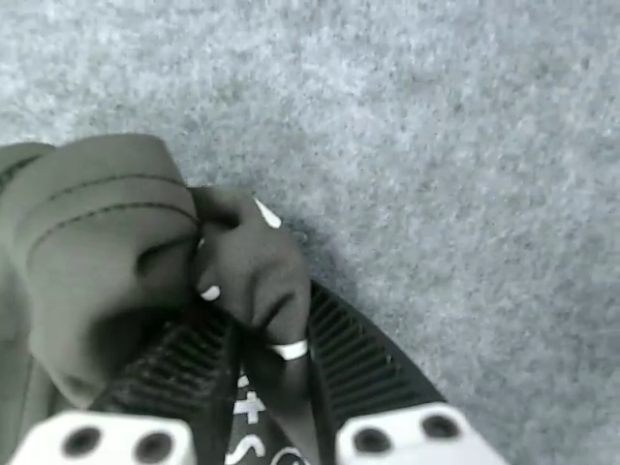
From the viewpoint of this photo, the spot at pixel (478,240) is 122 mm away.
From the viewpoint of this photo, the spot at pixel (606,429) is 135 mm away.
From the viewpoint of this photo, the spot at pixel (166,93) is 116 mm away.
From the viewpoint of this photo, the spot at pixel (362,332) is 102 mm away.
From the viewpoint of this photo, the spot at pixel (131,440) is 71 mm away.
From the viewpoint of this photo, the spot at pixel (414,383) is 88 mm away.
